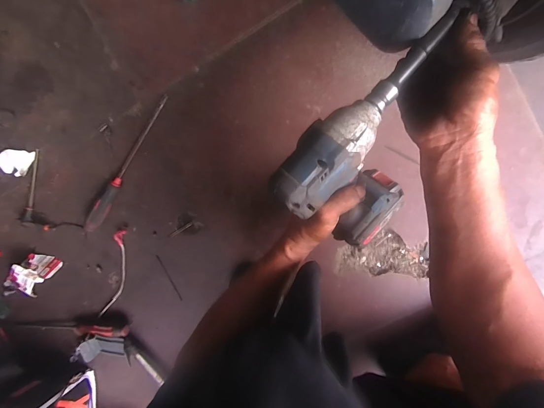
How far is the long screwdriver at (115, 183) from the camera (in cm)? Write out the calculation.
Edges: (168, 97), (86, 232)
True size parallel to the image plane ≈ 31.9 cm
Size in pixels = sqrt((168 - 86)^2 + (232 - 97)^2) = 158 px
Focal length ≈ 280 px
Distance = focal length * true size / size in pixels = 280 * 31.9 / 158 = 56.5 cm
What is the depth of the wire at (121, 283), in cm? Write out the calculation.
Edges: (124, 228), (109, 309)
True size parallel to the image plane ≈ 17.7 cm
Size in pixels = sqrt((124 - 109)^2 + (309 - 228)^2) = 82 px
Distance = focal length * true size / size in pixels = 280 * 17.7 / 82 = 60.4 cm
